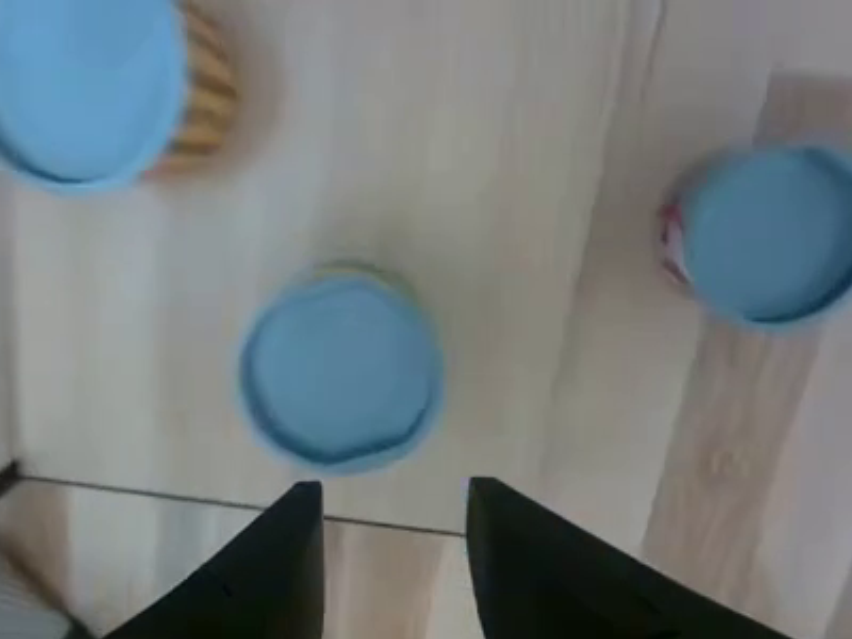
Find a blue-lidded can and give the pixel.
(341, 373)
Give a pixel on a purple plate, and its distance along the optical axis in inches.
can't see any purple plate
